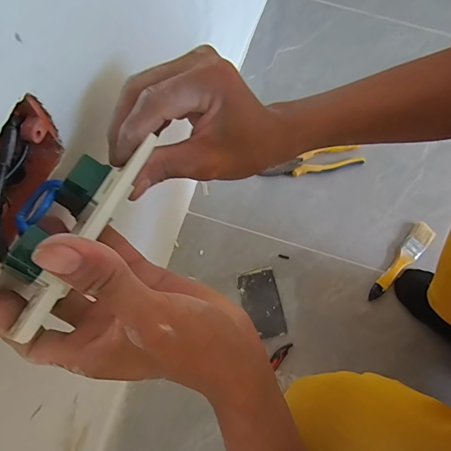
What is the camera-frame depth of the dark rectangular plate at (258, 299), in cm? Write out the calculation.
Edge pixels: (252, 270), (270, 338)
Physical size parallel to the image plane: about 12.6 cm
Size in pixels = sqrt((270 - 252)^2 + (338 - 270)^2) = 70 px
Focal length: about 360 px
Depth = focal length * physical size / size in pixels = 360 * 12.6 / 70 = 64.8 cm
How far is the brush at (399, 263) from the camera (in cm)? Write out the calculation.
Edge pixels: (424, 221), (370, 301)
Physical size parallel to the image plane: about 17.9 cm
Size in pixels = sqrt((424 - 370)^2 + (301 - 221)^2) = 97 px
Depth = focal length * physical size / size in pixels = 360 * 17.9 / 97 = 66.4 cm
